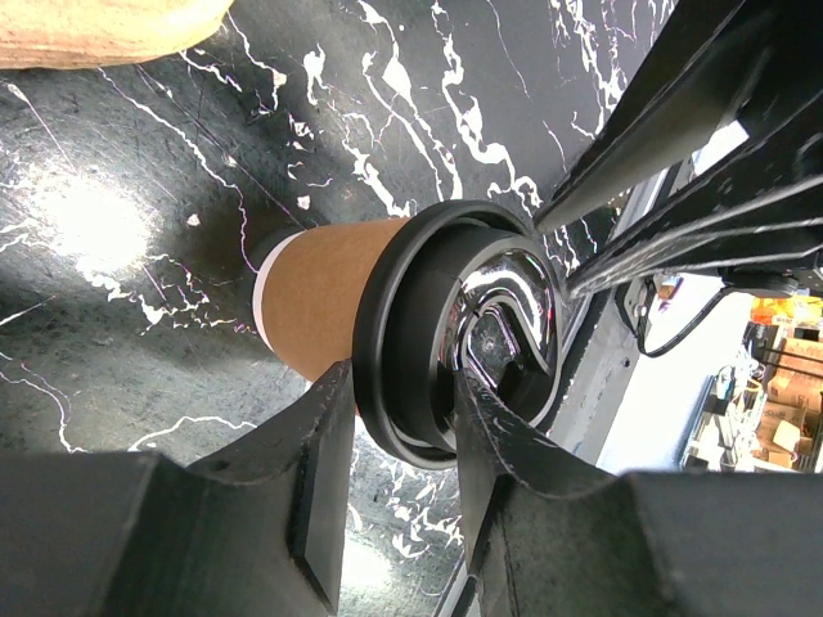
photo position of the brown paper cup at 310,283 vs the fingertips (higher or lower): higher
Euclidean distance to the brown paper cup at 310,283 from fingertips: 4.9 cm
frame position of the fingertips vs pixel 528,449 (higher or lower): higher
